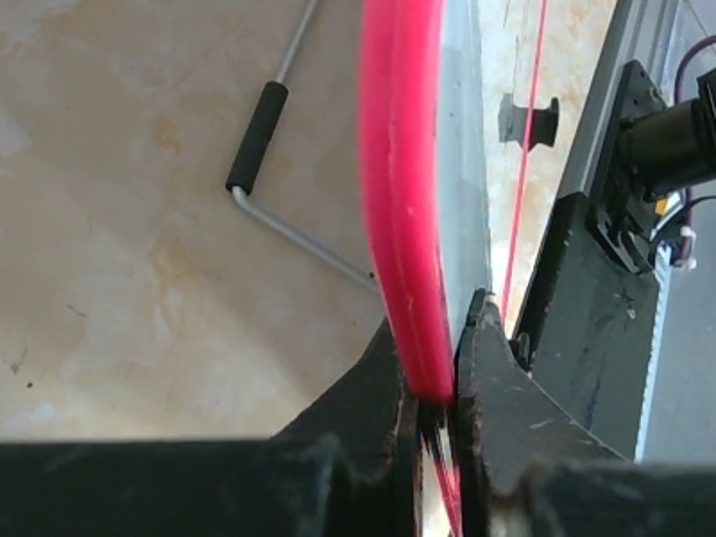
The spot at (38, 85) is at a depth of 236 mm.
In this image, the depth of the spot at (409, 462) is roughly 73 mm.
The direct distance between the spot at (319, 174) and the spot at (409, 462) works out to 248 mm.
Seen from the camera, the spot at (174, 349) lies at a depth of 252 mm.
